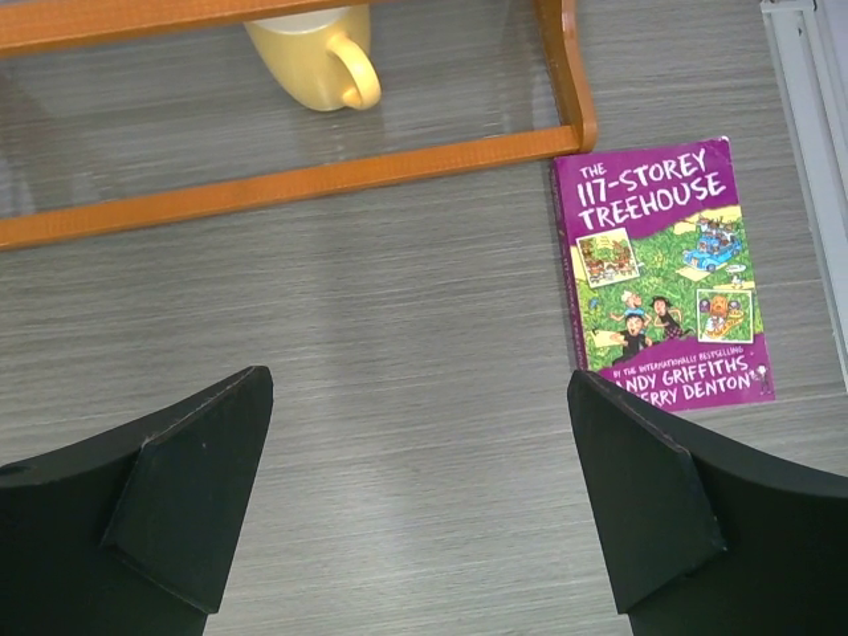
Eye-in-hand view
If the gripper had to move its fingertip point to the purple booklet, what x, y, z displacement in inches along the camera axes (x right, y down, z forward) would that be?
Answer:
(6.9, -0.7, 8.6)
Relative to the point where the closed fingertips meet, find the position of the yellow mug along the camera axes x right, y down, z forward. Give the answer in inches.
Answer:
(-2.6, -7.0, 6.3)
